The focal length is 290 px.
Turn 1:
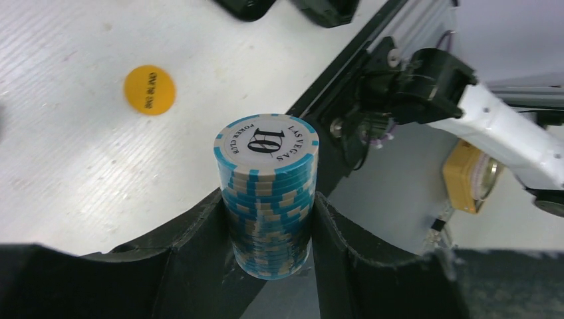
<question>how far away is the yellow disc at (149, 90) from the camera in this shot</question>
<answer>0.280 m</answer>
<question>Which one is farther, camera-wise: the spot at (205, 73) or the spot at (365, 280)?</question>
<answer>The spot at (205, 73)</answer>
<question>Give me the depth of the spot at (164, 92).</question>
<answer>0.288 m</answer>
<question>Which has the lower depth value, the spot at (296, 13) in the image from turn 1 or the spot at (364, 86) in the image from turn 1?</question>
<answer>The spot at (296, 13) in the image from turn 1</answer>
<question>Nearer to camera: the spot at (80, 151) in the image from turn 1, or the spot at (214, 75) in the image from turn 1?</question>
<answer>The spot at (80, 151) in the image from turn 1</answer>
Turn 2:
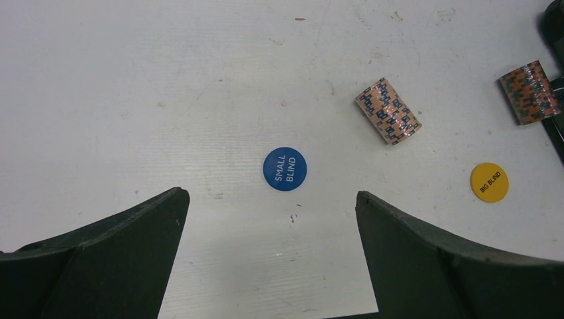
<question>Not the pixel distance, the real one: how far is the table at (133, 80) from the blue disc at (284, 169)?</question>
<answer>0.197 m</answer>
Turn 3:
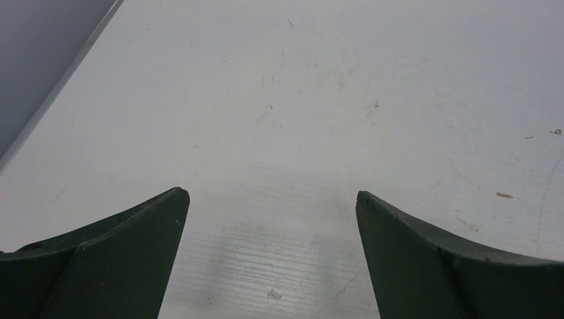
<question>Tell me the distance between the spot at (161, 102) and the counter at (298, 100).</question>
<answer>0.125 m</answer>
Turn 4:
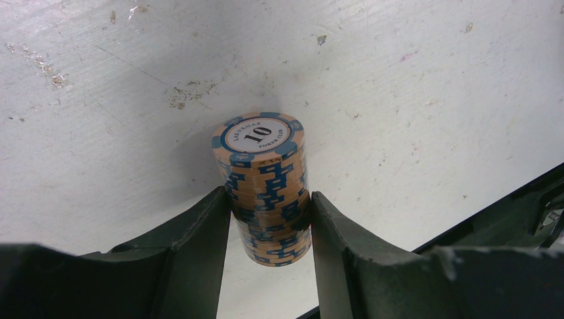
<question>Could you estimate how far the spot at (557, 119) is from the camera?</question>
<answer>0.249 m</answer>
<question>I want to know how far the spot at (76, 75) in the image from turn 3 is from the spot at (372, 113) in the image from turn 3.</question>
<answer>0.284 m</answer>
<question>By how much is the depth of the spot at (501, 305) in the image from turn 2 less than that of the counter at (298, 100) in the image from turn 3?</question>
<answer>0.212 m</answer>
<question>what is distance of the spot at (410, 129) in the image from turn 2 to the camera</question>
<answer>0.303 m</answer>
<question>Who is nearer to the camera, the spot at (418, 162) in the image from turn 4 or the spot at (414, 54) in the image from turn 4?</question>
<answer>The spot at (414, 54) in the image from turn 4</answer>
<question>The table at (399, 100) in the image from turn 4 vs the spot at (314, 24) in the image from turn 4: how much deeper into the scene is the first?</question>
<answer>0.042 m</answer>
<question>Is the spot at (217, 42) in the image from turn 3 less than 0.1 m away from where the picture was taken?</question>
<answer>No</answer>
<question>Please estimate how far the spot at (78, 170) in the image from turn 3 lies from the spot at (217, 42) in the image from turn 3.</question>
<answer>0.178 m</answer>
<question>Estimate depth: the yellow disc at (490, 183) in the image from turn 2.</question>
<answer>0.344 m</answer>
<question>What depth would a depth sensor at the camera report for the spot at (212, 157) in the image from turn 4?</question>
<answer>0.145 m</answer>
